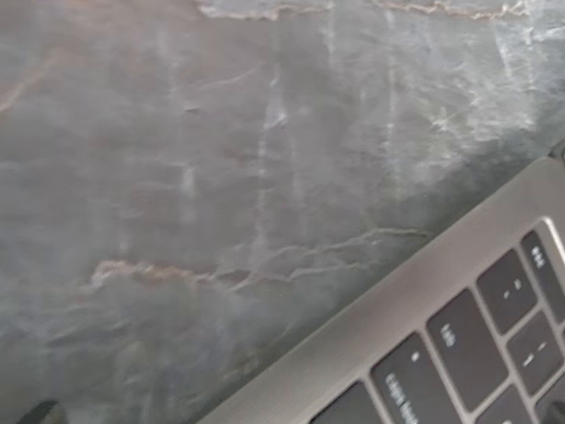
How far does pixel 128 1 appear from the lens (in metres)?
0.101

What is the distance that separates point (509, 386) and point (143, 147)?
0.110m

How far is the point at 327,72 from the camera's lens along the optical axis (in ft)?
0.385

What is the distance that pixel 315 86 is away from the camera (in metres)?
0.116

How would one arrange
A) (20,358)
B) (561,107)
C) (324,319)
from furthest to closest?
(561,107) → (324,319) → (20,358)

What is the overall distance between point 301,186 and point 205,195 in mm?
23

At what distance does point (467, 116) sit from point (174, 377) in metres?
0.099

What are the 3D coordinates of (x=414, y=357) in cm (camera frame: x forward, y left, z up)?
(12.1, -3.3, -3.3)

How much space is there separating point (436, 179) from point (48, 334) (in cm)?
9.9

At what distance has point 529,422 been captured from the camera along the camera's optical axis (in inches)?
5.21

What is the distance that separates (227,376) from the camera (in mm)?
111

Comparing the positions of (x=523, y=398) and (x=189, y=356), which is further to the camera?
(x=523, y=398)

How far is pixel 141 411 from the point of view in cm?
10.5

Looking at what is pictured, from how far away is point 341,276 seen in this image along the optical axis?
0.120 m

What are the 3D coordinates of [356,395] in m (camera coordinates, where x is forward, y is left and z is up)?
(0.116, -0.018, -0.040)

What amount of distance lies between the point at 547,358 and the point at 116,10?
139 millimetres

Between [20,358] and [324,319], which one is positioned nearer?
[20,358]

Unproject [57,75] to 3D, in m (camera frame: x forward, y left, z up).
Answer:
(0.097, 0.046, 0.027)

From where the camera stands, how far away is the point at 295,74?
11.4cm

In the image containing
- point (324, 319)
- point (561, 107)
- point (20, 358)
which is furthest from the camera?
point (561, 107)

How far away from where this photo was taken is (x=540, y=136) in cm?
14.2

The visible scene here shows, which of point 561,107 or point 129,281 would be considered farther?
point 561,107

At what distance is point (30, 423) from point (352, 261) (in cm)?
7.4
